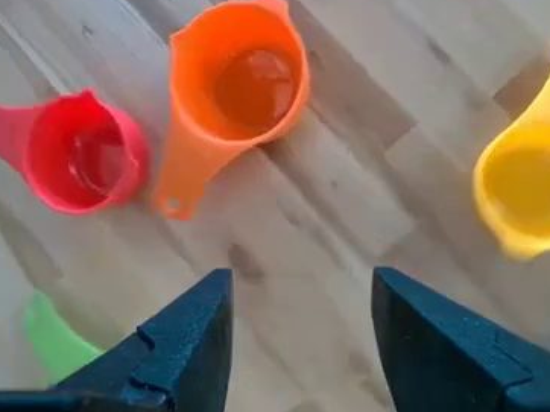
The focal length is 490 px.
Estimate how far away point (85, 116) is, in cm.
35.3
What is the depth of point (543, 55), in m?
0.302
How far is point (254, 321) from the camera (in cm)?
35.5
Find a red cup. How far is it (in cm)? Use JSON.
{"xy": [78, 157], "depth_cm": 37.5}
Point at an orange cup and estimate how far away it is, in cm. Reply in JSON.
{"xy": [240, 81], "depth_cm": 34.4}
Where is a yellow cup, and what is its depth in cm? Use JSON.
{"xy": [544, 180], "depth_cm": 30.4}
